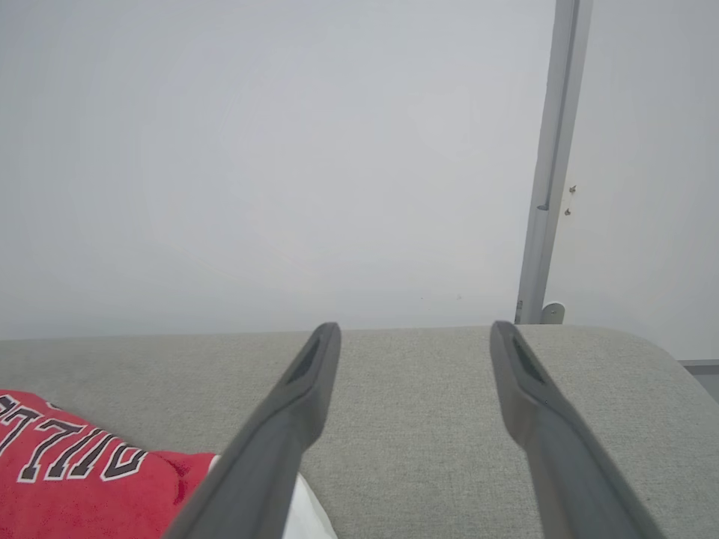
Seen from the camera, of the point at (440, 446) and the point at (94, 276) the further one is the point at (94, 276).
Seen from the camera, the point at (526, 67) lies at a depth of 46.0 cm.
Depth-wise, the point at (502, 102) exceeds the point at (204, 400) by 8.9 cm.
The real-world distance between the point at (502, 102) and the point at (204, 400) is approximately 50.9 cm.
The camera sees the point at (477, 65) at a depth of 46.6 cm.
